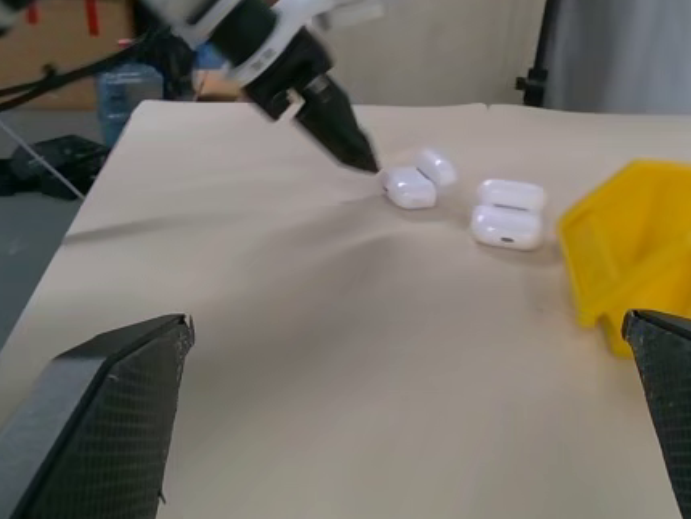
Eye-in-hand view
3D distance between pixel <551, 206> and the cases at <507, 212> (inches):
3.5
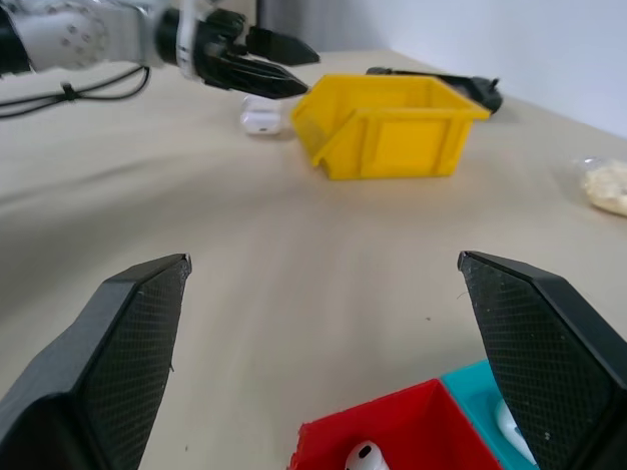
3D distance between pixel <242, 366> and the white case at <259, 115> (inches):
13.3
